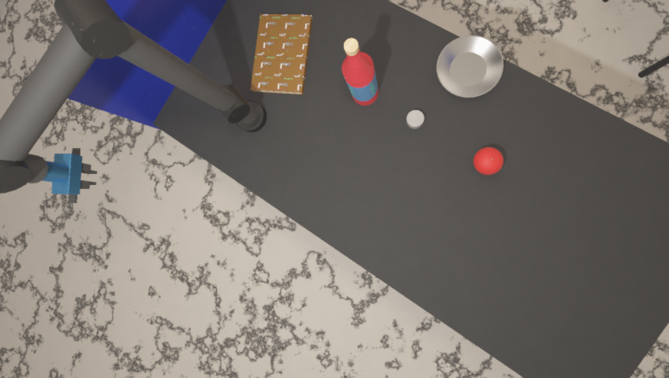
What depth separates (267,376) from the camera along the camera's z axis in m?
1.789

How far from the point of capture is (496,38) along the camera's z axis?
168.3 centimetres

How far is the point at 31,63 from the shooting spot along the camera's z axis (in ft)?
7.154

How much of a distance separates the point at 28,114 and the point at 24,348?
2.268 meters

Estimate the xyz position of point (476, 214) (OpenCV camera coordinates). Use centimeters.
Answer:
(38.1, 6.9, 95.6)

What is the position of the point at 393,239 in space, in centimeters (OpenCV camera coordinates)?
(16.4, 14.0, 99.3)

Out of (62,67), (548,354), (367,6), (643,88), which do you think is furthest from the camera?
(643,88)

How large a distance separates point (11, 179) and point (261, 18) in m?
0.775

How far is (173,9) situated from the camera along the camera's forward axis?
982 millimetres

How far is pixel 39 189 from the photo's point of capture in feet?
6.933

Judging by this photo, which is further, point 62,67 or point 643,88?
point 643,88

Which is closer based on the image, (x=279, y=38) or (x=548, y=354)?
(x=548, y=354)

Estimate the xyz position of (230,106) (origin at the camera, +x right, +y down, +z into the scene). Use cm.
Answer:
(-26.6, -21.1, 90.9)

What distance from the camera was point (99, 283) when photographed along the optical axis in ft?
6.557

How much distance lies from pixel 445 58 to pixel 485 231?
0.487 metres

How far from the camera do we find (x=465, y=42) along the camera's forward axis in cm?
97.3

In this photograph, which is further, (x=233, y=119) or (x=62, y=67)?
(x=233, y=119)

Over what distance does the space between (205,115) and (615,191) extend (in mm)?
1166

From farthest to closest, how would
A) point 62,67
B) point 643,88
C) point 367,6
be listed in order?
point 643,88 > point 367,6 > point 62,67

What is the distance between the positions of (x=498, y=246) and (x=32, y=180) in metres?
1.042

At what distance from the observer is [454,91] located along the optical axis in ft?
3.166

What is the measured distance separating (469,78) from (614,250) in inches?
22.48

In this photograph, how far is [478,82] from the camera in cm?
97.2
